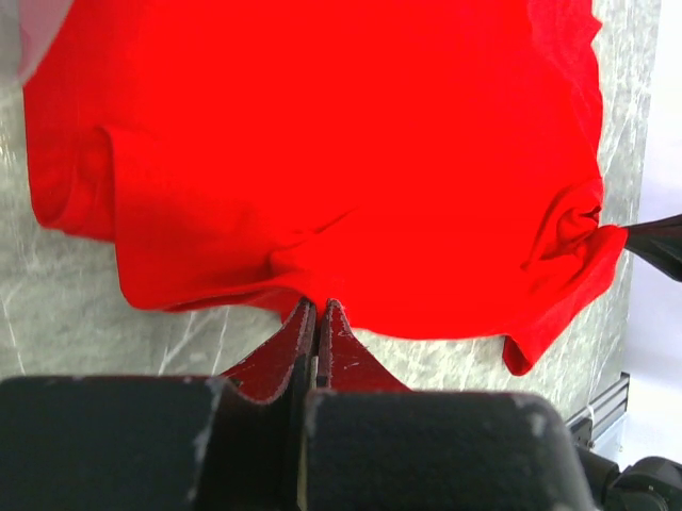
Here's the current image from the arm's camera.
The distance from the camera to the spot at pixel x=249, y=383 is 8 cm.
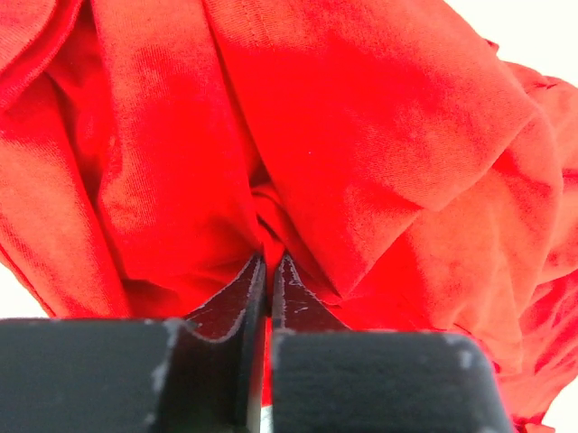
The distance from the camera to the spot at pixel x=351, y=70 is 12 cm.
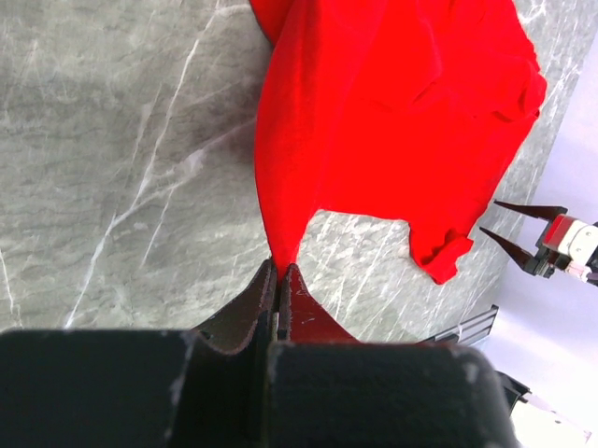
The distance from the camera to the spot at pixel x=379, y=435 is 3 cm.
